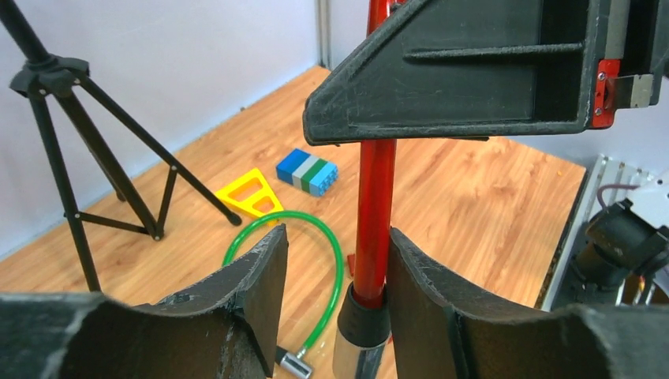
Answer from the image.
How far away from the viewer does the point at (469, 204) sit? Approx. 61.6cm.
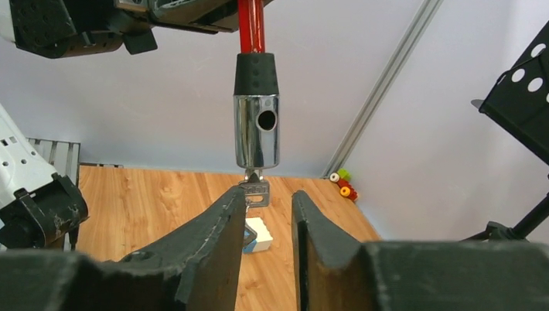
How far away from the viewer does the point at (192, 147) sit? Approx. 84.3cm.
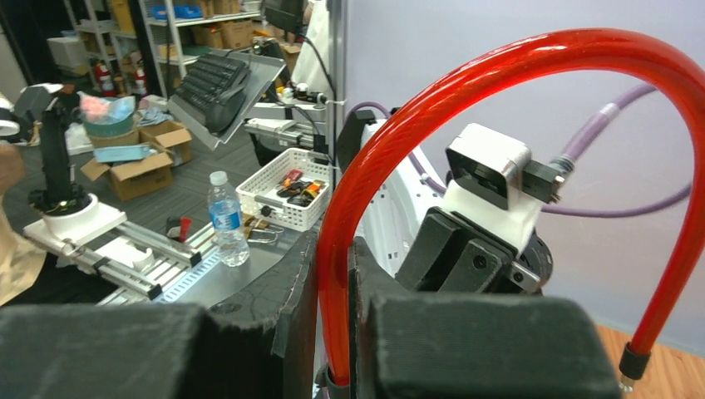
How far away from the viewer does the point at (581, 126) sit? Approx. 60.0cm.
